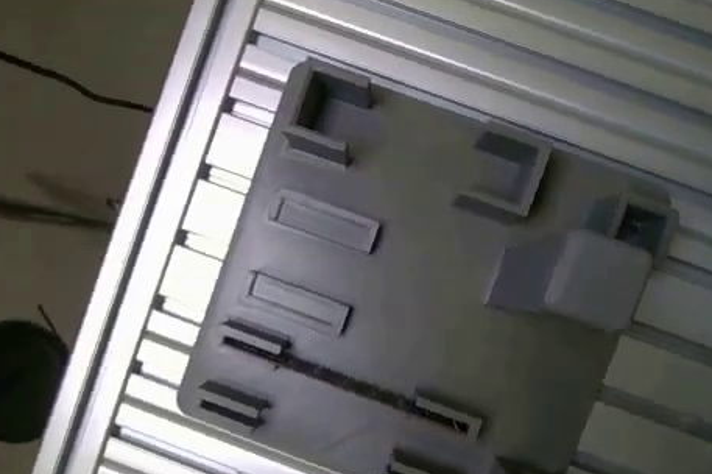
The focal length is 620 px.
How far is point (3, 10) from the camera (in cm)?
115.9
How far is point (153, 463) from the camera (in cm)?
35.6
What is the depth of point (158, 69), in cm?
114.1
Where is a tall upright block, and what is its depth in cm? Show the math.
Location: (572, 278)
Edge pixels: (561, 315), (579, 230)
Size in the image = √((579 - 561)² + (315 - 230)²) = 87 px
Physical size ≈ 2.8 cm
Distance = focal length × physical size / size in the image = 620 × 2.8 / 87 = 20.0 cm
